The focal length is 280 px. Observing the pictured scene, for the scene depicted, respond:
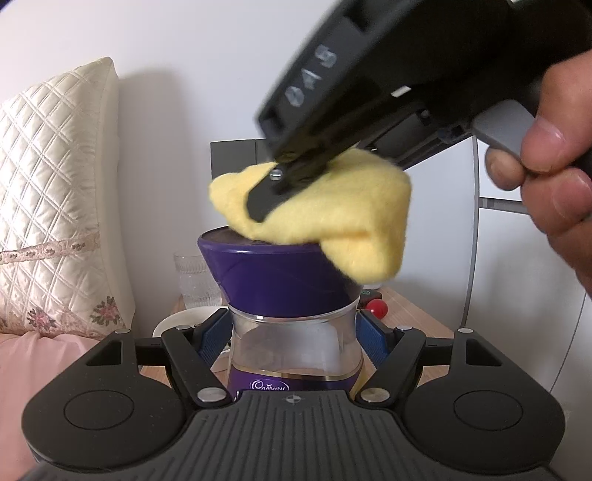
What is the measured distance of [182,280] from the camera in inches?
16.79

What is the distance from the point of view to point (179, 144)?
473mm

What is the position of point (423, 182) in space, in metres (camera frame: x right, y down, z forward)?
(0.298, -0.149, 0.577)

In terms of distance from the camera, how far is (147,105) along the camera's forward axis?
1.447ft

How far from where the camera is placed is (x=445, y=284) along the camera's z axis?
642 mm

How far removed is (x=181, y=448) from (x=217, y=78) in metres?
0.574

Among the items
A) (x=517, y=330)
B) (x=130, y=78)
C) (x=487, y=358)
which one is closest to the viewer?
(x=487, y=358)

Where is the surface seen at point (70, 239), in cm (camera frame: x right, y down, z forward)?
(-35.6, -1.4, 33.8)

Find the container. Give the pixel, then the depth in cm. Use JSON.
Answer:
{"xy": [292, 326], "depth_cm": 11.6}

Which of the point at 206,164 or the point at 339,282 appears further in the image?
the point at 206,164

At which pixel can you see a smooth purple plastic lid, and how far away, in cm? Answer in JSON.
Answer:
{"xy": [281, 273], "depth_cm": 10.8}

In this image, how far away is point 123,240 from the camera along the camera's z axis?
0.481m

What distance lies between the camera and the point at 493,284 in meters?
0.565

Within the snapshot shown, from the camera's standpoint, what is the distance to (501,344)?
524mm

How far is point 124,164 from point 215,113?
0.206 meters

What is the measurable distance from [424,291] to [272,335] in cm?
62.1

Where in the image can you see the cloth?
(333, 218)

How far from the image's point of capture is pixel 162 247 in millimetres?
504

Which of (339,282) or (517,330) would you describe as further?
(517,330)

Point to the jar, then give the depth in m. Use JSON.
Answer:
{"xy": [293, 355], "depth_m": 0.117}

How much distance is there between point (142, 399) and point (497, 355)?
10.4 cm
